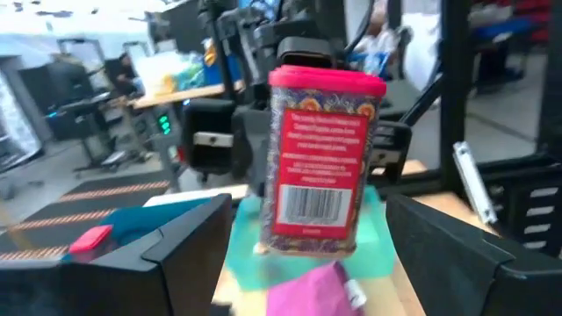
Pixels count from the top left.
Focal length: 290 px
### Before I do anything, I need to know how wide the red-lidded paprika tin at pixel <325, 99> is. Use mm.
~41 mm

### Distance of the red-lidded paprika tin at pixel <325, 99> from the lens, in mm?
~108 mm

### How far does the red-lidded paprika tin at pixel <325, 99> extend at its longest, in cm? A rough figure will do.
~8 cm

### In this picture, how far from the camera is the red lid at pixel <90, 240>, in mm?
~489 mm

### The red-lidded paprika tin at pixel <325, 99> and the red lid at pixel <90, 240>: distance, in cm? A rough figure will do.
~54 cm

